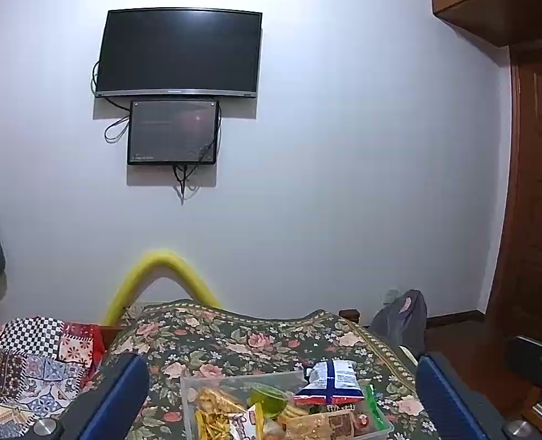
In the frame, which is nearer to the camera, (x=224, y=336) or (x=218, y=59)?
(x=224, y=336)

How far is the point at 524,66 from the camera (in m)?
1.67

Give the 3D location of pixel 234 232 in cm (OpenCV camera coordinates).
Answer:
(-17.5, 6.0, 161.0)

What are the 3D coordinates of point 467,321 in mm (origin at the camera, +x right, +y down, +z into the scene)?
(1455, 710, 2121)

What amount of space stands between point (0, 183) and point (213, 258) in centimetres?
118.4

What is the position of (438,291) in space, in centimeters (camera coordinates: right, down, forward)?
(109.0, 44.5, 198.0)

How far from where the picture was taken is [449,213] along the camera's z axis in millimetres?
1898

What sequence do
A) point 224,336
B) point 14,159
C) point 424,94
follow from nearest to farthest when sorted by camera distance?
point 224,336, point 14,159, point 424,94

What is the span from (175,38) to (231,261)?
1.10 m

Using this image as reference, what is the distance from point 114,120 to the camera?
1405 millimetres

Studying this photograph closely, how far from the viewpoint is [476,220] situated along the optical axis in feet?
6.44

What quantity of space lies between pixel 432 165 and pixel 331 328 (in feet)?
4.62

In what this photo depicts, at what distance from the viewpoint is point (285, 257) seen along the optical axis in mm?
1687

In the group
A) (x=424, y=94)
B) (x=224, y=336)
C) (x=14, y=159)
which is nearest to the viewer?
(x=224, y=336)

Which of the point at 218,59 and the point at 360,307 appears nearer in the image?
the point at 218,59

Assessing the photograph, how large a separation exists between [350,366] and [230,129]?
4.257 ft

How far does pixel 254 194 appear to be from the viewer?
1607 mm

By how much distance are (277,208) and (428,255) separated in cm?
99.7

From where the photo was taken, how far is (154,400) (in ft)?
1.54

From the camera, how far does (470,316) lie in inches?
82.52

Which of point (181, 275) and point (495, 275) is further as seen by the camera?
point (495, 275)

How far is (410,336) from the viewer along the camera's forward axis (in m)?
1.59

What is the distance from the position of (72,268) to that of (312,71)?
1519mm
